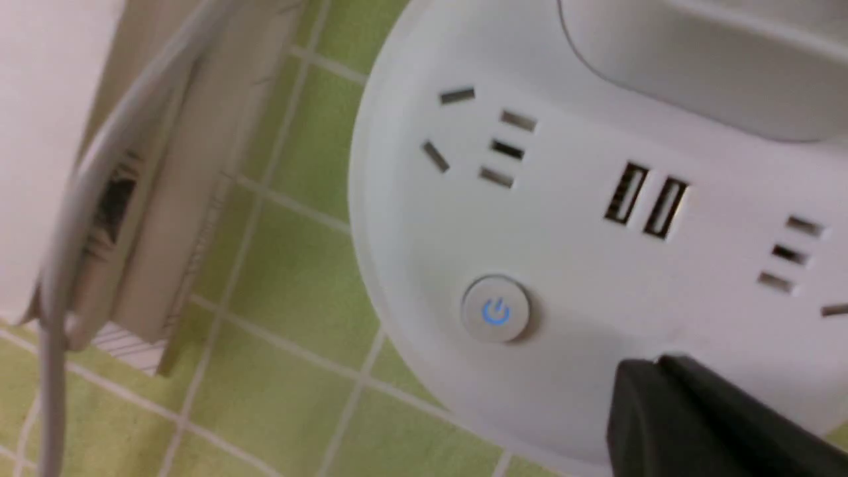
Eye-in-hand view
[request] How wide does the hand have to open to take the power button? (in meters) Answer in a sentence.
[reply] The power button is roughly 0.015 m across.
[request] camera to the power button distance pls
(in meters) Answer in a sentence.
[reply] The power button has a depth from the camera of 0.132 m.
